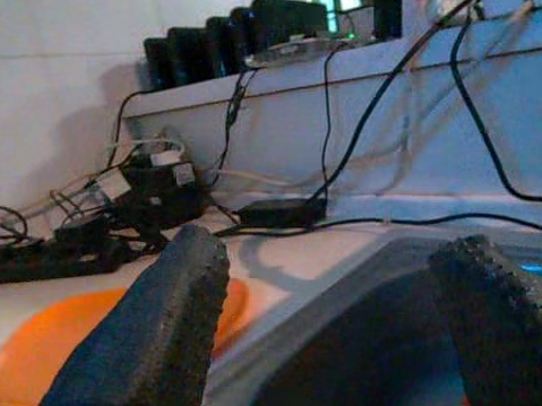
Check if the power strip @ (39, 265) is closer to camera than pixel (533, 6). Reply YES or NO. NO
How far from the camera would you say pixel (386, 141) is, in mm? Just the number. 605
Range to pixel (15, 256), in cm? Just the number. 71.8
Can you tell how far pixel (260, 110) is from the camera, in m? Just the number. 0.738
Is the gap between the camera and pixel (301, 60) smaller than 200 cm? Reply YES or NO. YES
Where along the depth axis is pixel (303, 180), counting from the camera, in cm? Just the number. 72.3
